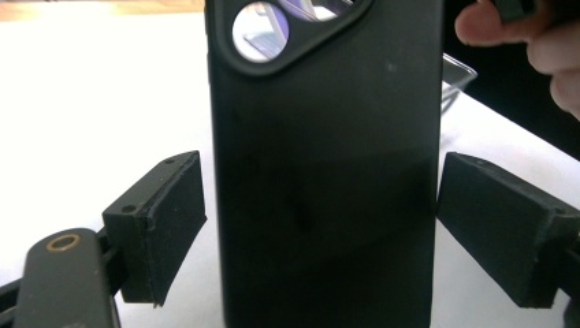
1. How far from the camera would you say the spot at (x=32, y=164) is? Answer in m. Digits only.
0.192
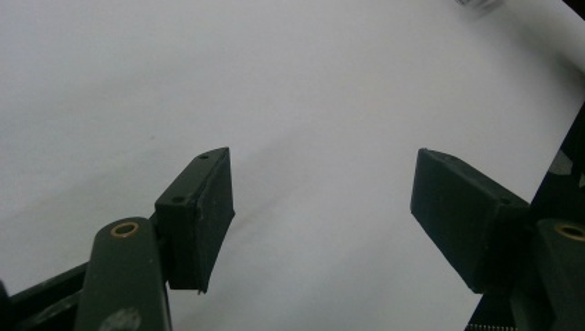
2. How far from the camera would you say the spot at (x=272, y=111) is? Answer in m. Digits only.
0.186
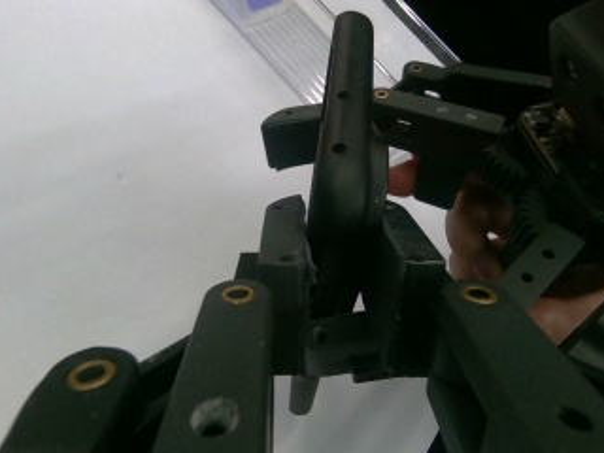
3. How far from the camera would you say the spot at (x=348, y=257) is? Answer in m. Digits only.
0.094
